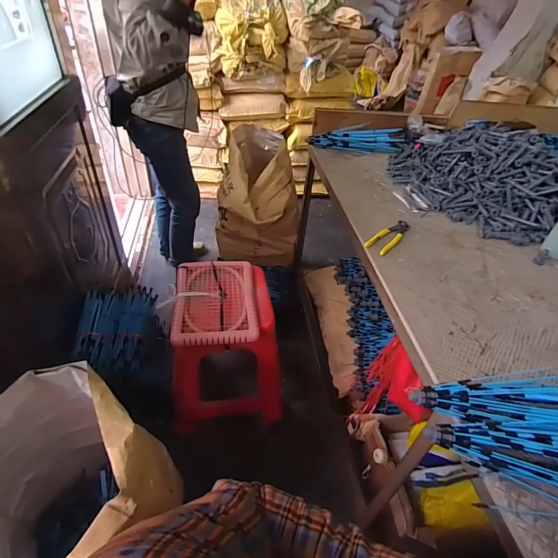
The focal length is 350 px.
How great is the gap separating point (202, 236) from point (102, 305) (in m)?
0.948

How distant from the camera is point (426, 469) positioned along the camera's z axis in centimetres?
100.6

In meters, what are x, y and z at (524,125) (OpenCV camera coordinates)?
(0.923, -0.578, 1.331)

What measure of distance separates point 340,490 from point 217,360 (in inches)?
24.14

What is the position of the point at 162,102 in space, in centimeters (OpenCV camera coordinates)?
(-42.2, -63.9, 128.3)

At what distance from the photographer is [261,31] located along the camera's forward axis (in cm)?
180.7

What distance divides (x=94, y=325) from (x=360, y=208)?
888 millimetres

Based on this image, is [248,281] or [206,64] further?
[206,64]

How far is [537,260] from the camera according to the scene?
83.4 centimetres

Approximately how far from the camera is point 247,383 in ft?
4.492

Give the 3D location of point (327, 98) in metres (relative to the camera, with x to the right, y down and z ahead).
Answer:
(0.288, -1.078, 2.113)

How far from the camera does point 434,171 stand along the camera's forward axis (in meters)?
1.086

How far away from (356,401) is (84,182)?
1.300 meters

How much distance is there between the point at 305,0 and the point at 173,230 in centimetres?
136.4

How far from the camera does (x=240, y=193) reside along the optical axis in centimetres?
139.7

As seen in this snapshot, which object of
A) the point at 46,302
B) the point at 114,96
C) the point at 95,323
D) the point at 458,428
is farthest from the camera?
the point at 114,96

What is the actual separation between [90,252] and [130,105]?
0.555m

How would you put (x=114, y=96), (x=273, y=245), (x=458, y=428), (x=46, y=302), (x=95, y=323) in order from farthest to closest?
(x=273, y=245), (x=114, y=96), (x=95, y=323), (x=46, y=302), (x=458, y=428)

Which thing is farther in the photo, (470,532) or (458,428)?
(470,532)

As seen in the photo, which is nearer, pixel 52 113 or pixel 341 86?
pixel 52 113

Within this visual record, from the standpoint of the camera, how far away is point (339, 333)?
1.381m

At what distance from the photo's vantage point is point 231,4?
1789 mm

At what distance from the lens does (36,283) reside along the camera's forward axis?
956mm
